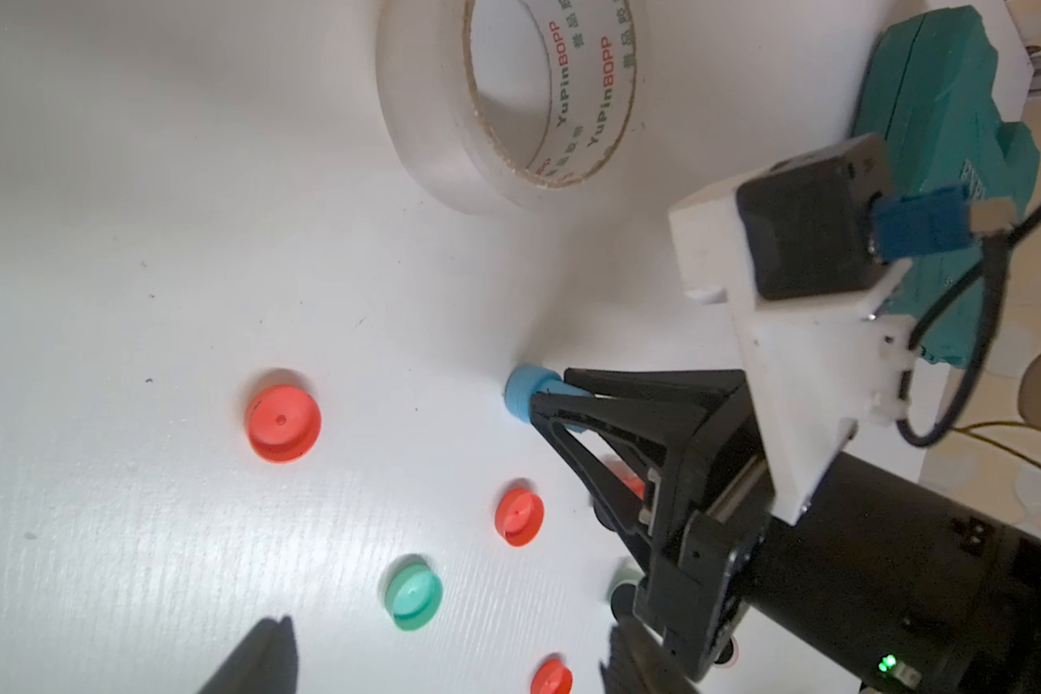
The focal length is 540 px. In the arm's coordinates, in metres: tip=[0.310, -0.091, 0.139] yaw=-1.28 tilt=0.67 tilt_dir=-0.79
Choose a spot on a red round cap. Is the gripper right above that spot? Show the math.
Red round cap: pixel (286, 413)
Spot straight below the gripper: (260, 443)
Error right in the image ≈ 0.010 m
Error up in the image ≈ 0.009 m
Image right, in the arm's axes = (cos(yaw), sin(yaw)) = (cos(-1.28), sin(-1.28)) = (0.287, -0.958)
Image up, in the arm's axes = (-sin(yaw), cos(yaw)) = (0.958, 0.287)
Move = error right * image right + error up * image up = 0.010 * (0.287, -0.958) + 0.009 * (0.958, 0.287) = (0.011, -0.007) m
Goal = tip + move = (0.310, -0.091) + (0.011, -0.007) = (0.321, -0.098) m
Length of the move = sqrt(0.011^2 + (-0.007)^2) = 0.013 m
Lined up (within 0.02 m)? 0.013 < 0.02, so yes
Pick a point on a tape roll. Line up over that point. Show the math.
Tape roll: pixel (510, 70)
Spot straight below the gripper: (260, 443)
Error right in the image ≈ 0.111 m
Error up in the image ≈ 0.134 m
Image right, in the arm's axes = (cos(yaw), sin(yaw)) = (cos(-1.28), sin(-1.28)) = (0.287, -0.958)
Image up, in the arm's axes = (-sin(yaw), cos(yaw)) = (0.958, 0.287)
Move = error right * image right + error up * image up = 0.111 * (0.287, -0.958) + 0.134 * (0.958, 0.287) = (0.160, -0.068) m
Goal = tip + move = (0.310, -0.091) + (0.160, -0.068) = (0.470, -0.159) m
Length of the move = sqrt(0.160^2 + (-0.068)^2) = 0.174 m
Lined up already (within 0.02 m)? 0.174 >= 0.02, so no
